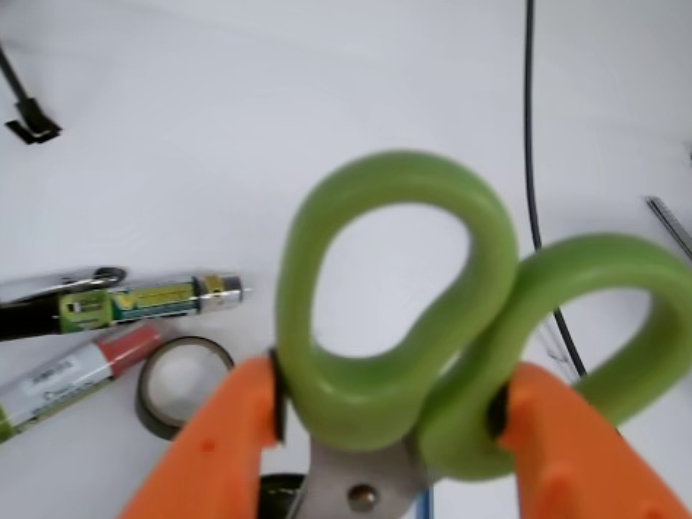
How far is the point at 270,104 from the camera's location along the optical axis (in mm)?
412

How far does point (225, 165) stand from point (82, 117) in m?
0.10

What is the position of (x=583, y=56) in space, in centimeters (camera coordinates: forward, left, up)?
(56.4, -26.4, 22.6)

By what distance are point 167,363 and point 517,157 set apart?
1.376 feet

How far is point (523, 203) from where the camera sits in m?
0.48

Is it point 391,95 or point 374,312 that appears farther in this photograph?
point 391,95

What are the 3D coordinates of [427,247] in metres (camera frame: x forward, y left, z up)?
(0.387, -0.063, 0.009)

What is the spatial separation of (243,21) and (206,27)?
3.3cm

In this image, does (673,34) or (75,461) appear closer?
(75,461)

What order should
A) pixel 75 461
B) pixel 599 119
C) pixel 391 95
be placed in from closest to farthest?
pixel 75 461
pixel 391 95
pixel 599 119

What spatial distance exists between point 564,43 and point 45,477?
0.59 meters

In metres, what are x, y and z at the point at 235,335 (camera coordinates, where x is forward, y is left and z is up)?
(0.280, 0.063, -0.043)

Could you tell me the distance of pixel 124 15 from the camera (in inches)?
15.80

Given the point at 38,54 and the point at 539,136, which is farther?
the point at 539,136

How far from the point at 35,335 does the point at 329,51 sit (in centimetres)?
37.5

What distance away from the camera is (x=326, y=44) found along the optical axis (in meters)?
0.48

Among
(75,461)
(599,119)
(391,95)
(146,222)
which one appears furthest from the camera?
(599,119)

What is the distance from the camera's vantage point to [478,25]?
0.50 meters

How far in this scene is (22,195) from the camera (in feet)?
0.91

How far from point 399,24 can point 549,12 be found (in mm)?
159

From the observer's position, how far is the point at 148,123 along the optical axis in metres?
0.35

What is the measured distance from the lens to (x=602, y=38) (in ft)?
1.81

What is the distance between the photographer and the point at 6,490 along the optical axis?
0.20 m
